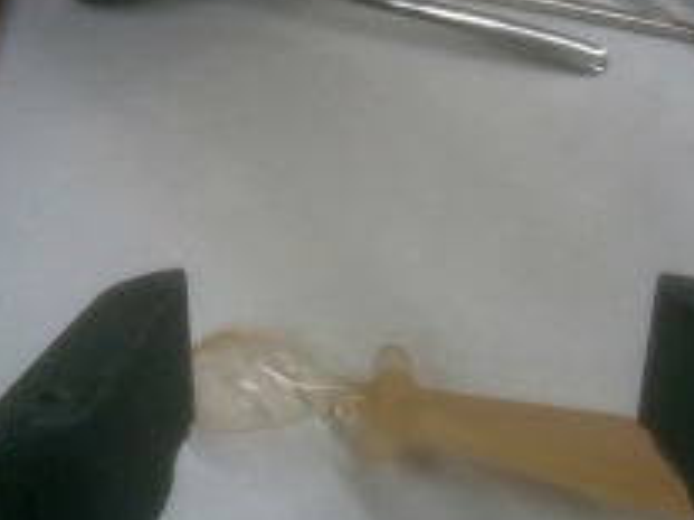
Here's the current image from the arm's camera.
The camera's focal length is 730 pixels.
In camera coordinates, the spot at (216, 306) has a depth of 18.6 cm.
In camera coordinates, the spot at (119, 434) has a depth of 7.2 cm.
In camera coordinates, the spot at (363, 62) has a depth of 22.2 cm.
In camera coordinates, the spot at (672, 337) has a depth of 9.4 cm.
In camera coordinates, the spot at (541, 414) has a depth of 15.2 cm.
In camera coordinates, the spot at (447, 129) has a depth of 20.6 cm.
